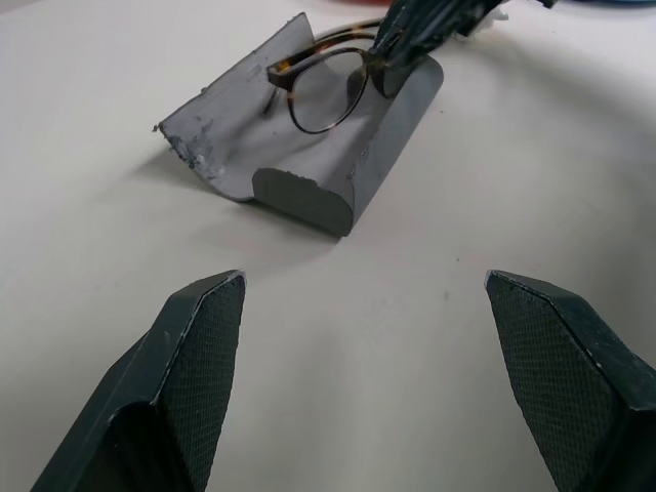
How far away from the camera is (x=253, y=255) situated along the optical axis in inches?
7.93

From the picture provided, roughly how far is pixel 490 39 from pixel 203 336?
14.88 inches

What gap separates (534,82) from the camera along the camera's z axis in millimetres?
306

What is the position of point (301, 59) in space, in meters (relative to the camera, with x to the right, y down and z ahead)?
(-0.016, -0.111, 0.237)

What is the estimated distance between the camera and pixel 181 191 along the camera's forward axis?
0.23 m

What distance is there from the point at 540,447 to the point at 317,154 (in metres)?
0.20

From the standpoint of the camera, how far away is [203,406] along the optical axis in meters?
0.07

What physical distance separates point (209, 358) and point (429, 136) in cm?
22.7

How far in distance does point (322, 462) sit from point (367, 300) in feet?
0.24

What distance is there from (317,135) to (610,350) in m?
0.22

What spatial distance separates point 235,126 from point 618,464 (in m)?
0.25

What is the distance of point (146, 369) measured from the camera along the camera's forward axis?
2.41 inches

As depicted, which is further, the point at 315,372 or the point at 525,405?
the point at 315,372

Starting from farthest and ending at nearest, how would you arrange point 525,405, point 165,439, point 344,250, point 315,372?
point 344,250, point 315,372, point 525,405, point 165,439

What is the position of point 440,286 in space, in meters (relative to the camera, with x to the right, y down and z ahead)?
(0.052, 0.018, 0.189)

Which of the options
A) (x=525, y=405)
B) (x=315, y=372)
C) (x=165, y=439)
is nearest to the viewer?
(x=165, y=439)

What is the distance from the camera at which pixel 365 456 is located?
0.14 m

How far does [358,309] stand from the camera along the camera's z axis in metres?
0.18

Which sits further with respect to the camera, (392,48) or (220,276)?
(392,48)

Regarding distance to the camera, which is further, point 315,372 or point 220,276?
point 315,372

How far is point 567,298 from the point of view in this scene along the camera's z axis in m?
0.08

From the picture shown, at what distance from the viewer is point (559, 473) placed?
71mm

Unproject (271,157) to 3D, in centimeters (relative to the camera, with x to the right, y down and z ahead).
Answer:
(-3.5, -5.5, 24.3)
